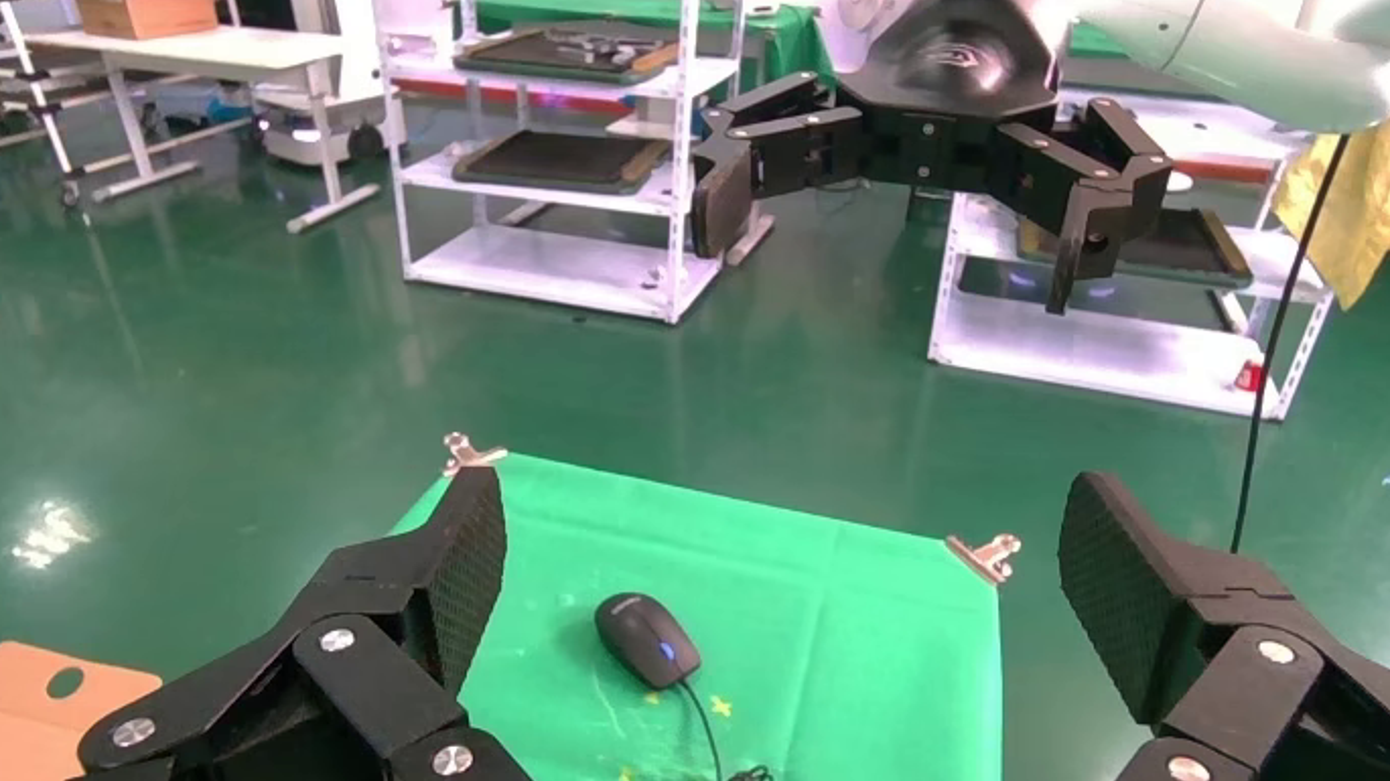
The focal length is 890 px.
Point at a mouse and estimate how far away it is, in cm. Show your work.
Pixel: (646, 640)
Edge pixels: (607, 600), (685, 677)
Size in the image = sqrt((685 - 607)^2 + (677 - 600)^2) = 110 px
Real size: about 8.8 cm
Distance from the camera = focal length * real size / size in the image = 890 * 8.8 / 110 = 71.2 cm
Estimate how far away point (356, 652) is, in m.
0.10
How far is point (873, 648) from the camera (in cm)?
73.7
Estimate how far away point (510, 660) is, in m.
0.70
